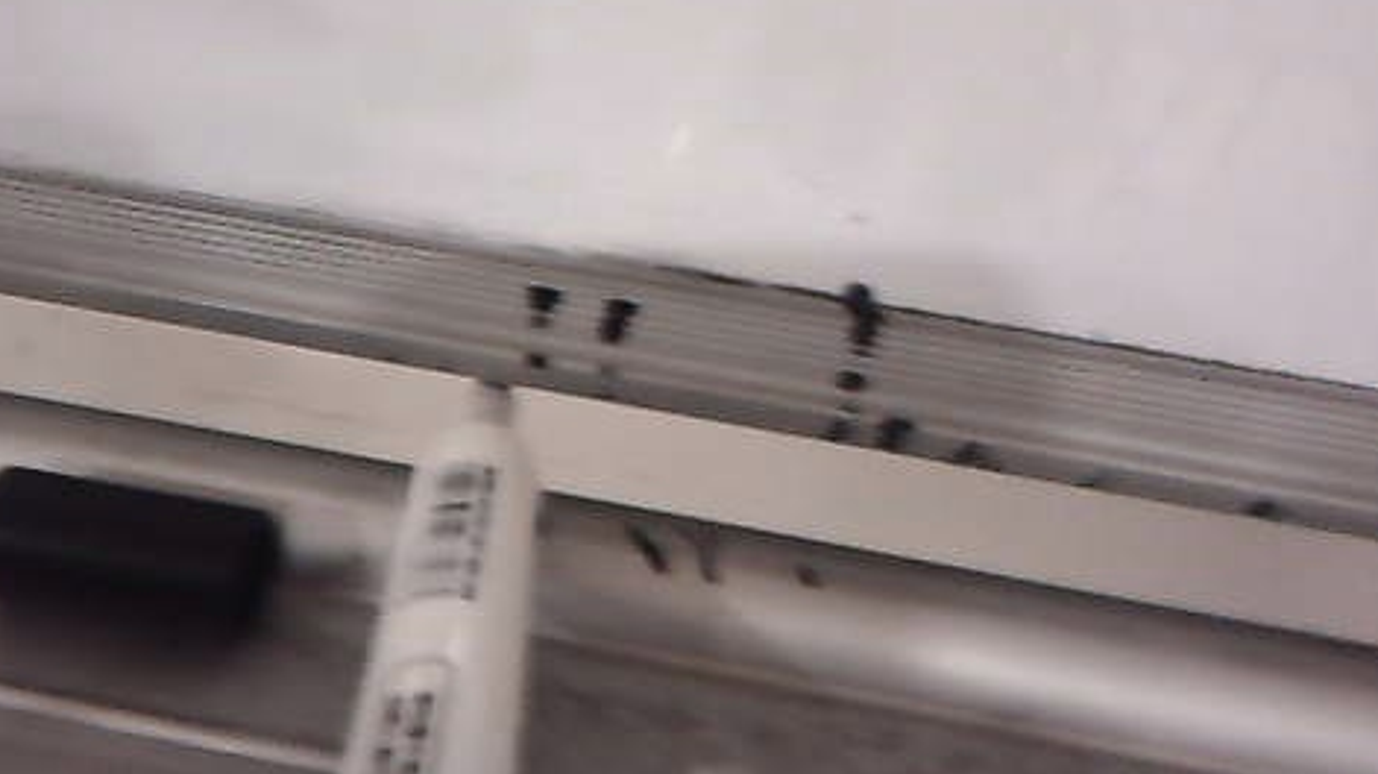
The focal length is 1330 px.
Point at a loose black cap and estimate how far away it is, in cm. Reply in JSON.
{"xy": [121, 540], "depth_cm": 15.0}
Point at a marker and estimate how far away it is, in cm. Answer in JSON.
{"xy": [426, 760], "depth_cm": 9.8}
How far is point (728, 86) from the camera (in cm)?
14.4
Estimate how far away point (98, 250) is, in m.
0.166
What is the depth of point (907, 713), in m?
0.151
